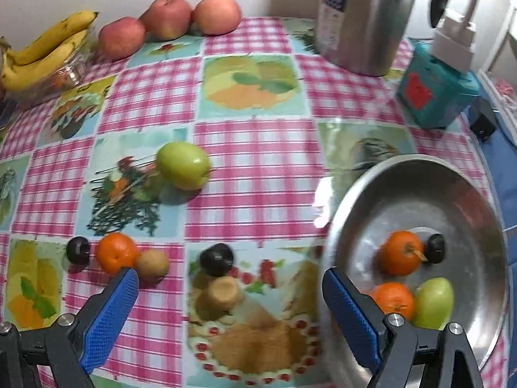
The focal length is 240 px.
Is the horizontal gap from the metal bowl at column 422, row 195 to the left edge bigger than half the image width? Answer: yes
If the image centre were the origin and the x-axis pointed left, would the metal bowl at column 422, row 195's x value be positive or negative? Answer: negative
